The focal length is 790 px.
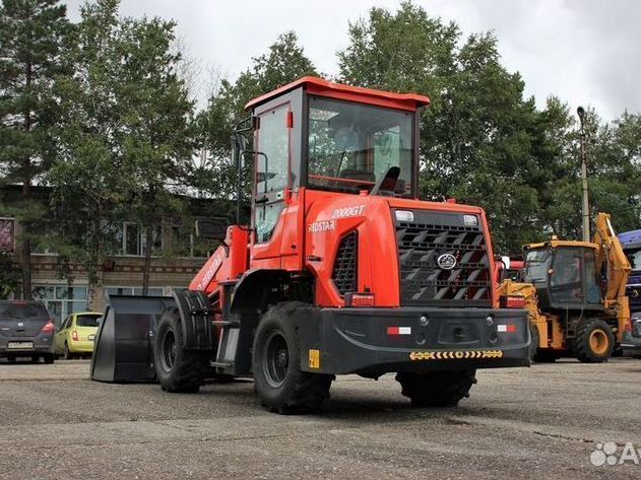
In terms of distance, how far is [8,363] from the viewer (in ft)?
69.4

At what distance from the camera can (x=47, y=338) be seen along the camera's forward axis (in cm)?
2056

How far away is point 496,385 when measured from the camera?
41.3ft

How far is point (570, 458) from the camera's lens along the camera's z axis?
6.04m

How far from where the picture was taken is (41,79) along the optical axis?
35062 mm

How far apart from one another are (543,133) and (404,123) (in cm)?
3739

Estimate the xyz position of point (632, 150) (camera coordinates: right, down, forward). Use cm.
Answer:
(1960, -562, 4934)

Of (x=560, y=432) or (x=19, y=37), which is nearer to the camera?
(x=560, y=432)

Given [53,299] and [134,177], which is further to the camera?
[53,299]

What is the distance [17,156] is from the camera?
3253 cm

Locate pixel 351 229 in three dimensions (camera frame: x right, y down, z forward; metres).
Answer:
(0.33, -0.11, 8.21)

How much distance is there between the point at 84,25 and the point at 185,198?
28.1 feet

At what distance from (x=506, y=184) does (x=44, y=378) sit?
2615cm

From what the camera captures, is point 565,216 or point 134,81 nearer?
point 134,81

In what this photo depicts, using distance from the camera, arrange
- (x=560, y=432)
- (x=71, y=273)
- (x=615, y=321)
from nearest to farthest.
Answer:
(x=560, y=432)
(x=615, y=321)
(x=71, y=273)

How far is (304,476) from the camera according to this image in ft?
17.7

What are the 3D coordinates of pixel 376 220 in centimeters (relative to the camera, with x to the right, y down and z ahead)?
(57, -20, 805)

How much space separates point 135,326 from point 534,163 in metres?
34.7

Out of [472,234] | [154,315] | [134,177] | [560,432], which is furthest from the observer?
[134,177]

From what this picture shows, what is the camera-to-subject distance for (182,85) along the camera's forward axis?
3494 cm

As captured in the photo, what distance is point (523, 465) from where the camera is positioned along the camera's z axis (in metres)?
5.78

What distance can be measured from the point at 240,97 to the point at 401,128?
87.3 feet

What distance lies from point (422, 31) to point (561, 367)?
76.2ft
